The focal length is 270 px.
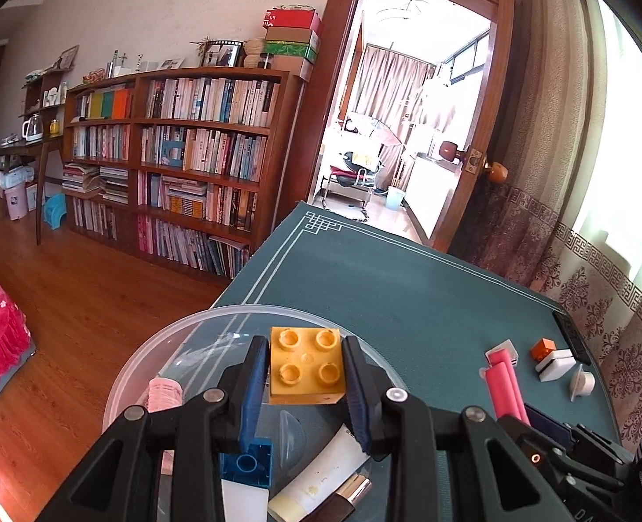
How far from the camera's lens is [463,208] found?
0.560 metres

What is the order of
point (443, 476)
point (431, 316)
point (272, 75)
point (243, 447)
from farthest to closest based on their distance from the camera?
point (272, 75) → point (431, 316) → point (443, 476) → point (243, 447)

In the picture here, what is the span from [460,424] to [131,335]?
49.93 inches

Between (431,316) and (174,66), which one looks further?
(174,66)

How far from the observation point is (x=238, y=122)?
1.052 m

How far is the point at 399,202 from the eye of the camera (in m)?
3.755

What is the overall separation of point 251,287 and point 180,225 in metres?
1.181

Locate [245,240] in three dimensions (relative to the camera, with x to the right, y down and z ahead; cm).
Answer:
(-36.3, -9.9, 127.0)

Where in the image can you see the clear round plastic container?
(168, 348)

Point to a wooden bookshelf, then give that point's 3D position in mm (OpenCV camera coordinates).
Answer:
[168, 159], at (-771, -536, 1154)

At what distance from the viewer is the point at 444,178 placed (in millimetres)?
2842

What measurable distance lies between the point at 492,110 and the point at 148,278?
1636mm

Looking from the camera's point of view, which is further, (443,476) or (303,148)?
(303,148)

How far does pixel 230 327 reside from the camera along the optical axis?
0.221m

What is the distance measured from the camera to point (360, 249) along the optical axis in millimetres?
459

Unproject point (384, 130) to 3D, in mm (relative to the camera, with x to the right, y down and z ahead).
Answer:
(1112, -2254, 4176)

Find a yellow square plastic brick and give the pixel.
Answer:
(306, 366)

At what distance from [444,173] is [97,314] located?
3448 millimetres

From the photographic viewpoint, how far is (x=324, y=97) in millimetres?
1089

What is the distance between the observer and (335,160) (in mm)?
2890
